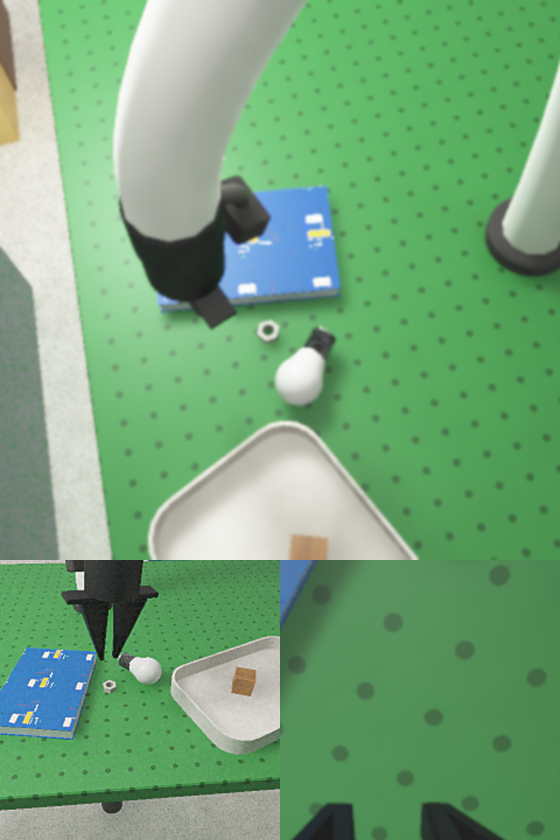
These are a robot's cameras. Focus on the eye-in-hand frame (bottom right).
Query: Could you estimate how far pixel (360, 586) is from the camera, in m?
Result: 0.189 meters
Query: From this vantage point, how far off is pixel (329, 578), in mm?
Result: 187 millimeters
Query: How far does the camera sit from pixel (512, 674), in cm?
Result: 20.1 centimeters
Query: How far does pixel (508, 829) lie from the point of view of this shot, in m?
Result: 0.221 meters
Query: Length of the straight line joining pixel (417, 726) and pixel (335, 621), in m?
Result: 0.053 meters
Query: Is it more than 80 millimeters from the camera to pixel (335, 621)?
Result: yep
